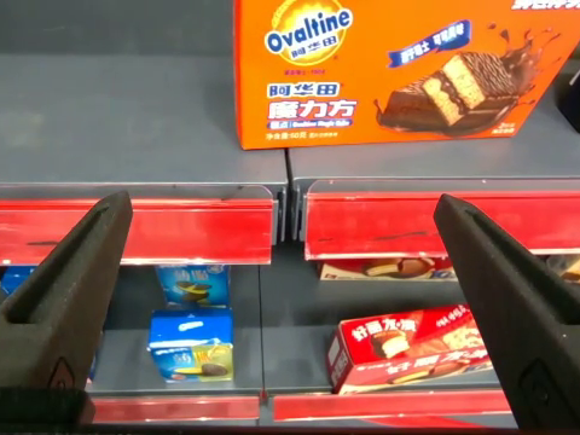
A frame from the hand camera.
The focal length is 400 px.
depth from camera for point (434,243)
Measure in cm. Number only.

24.1

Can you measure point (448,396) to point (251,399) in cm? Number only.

26.6

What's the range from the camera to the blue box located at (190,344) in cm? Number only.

44.0

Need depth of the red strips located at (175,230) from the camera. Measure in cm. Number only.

22.0

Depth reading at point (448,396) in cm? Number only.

55.0

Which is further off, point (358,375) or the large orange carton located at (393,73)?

point (358,375)

